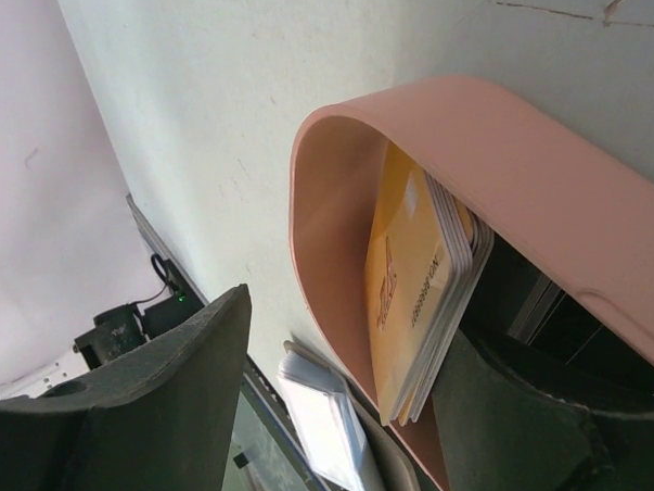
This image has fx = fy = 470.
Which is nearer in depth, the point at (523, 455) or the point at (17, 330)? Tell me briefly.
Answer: The point at (523, 455) sits closer.
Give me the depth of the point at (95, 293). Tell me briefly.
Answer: 0.928 m.
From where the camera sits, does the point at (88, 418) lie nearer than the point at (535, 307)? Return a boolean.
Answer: true
